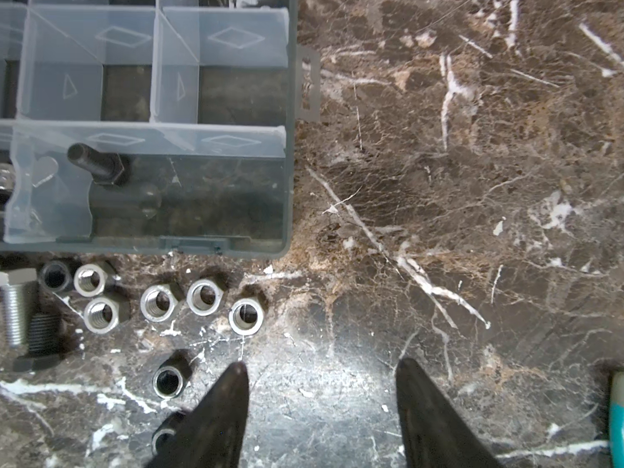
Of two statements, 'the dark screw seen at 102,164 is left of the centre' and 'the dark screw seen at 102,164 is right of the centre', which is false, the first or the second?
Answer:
the second
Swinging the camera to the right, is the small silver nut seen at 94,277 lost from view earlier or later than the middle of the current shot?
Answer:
earlier
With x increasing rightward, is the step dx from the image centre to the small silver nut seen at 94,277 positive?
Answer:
no
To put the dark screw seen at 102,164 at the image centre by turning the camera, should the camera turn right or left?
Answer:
left
